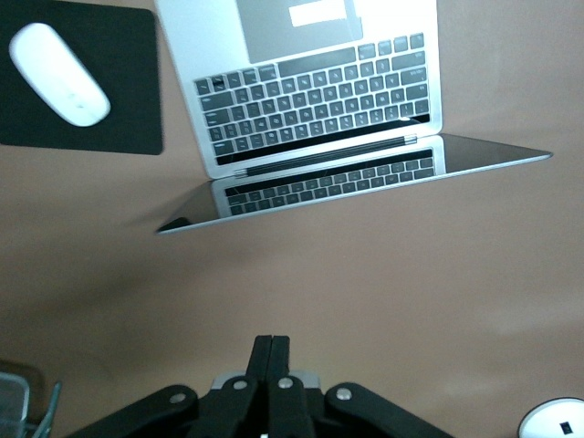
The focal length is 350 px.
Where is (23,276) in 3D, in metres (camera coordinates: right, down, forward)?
(-0.388, 0.076, 0.500)

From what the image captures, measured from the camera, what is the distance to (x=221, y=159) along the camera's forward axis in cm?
44.7

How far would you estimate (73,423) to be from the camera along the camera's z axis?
1.977ft

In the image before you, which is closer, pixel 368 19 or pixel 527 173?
pixel 368 19

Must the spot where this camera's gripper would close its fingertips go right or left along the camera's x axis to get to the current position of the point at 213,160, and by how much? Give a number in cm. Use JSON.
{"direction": "left", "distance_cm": 9.3}

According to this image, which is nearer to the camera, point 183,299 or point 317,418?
point 317,418

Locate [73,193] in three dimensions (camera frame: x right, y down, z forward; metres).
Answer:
(-0.291, -0.038, 0.461)

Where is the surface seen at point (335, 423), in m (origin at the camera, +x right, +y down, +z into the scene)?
(0.012, 0.061, 0.106)

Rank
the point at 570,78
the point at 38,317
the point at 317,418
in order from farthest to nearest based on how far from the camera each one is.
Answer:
the point at 38,317
the point at 570,78
the point at 317,418

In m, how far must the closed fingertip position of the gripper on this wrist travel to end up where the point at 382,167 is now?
0.257

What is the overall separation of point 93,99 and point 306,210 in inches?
11.35

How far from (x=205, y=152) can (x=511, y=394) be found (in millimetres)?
650

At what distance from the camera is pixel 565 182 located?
18.88 inches

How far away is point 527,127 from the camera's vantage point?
45.1 centimetres

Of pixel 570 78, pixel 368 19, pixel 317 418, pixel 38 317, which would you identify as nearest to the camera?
pixel 317 418

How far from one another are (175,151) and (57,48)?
0.162m

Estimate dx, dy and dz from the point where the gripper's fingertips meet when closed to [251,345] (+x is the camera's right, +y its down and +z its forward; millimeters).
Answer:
(-58, 131, 393)

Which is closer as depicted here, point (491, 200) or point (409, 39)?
point (409, 39)

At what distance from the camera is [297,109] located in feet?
1.406

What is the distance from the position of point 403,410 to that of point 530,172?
1.590 feet

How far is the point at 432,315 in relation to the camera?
1.803ft

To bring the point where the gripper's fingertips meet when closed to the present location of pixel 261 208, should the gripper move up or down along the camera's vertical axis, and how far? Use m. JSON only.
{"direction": "up", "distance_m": 0.075}

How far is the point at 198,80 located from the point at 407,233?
338 millimetres

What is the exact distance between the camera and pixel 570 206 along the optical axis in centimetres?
49.3

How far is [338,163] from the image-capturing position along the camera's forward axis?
424mm

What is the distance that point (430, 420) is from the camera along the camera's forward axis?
2.068ft

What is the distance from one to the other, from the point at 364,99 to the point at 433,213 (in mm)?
184
